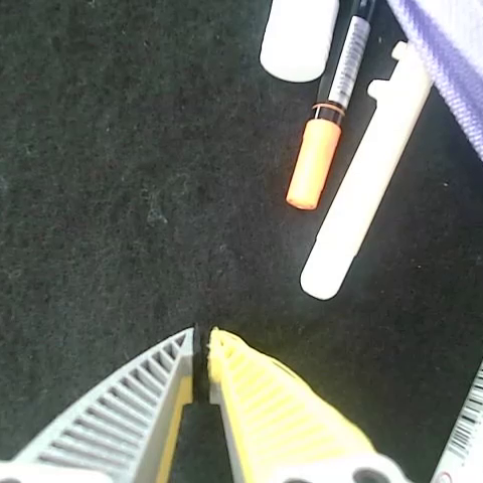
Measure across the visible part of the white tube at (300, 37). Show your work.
Real size: about 2.2 cm
Edge pixels: (264, 30), (330, 44)
Apparent size = sqrt((330 - 264)^2 + (44 - 30)^2) = 67 px
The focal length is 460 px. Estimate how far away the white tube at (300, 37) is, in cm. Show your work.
Depth = focal length * real size / apparent size = 460 * 2.2 / 67 = 15.1 cm
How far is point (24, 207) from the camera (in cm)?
15.0
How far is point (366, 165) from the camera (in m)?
0.144
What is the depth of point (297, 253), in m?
0.150
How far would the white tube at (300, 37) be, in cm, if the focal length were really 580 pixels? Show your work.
Depth = focal length * real size / apparent size = 580 * 2.2 / 67 = 19.0 cm
